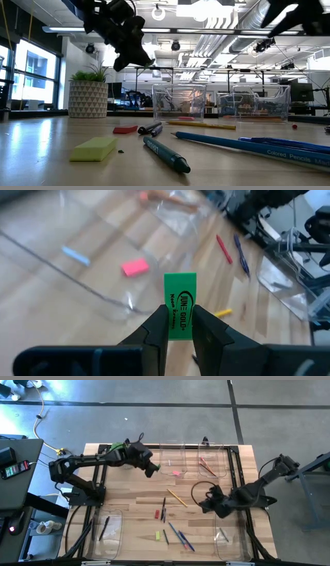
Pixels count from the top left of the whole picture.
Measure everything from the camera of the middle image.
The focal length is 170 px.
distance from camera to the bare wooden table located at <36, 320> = 20 cm
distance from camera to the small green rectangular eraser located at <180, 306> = 10 cm
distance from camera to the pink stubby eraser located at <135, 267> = 29 cm
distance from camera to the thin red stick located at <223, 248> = 44 cm
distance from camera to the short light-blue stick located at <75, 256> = 25 cm
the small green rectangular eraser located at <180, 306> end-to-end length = 4 cm
